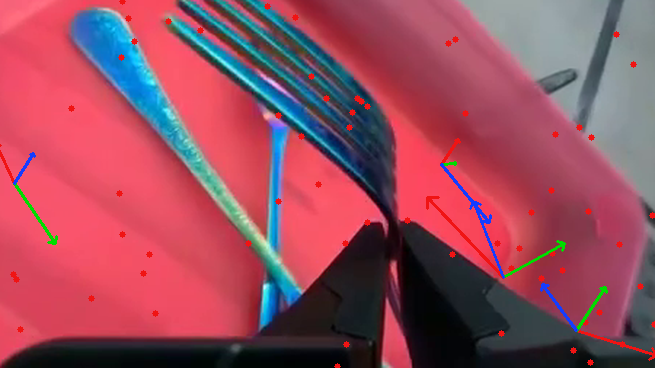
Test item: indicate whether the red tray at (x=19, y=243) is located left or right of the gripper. Confirmed: left.
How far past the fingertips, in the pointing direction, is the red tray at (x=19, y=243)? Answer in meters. Approx. 0.038 metres.
